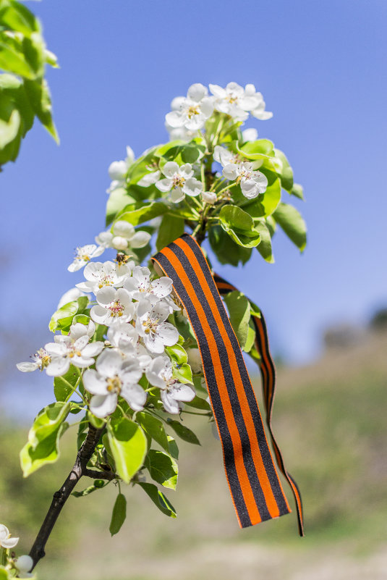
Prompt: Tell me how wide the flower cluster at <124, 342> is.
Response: 0.077 metres

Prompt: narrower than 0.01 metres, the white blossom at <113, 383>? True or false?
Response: false

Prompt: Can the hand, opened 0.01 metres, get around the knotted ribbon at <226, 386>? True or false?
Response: false

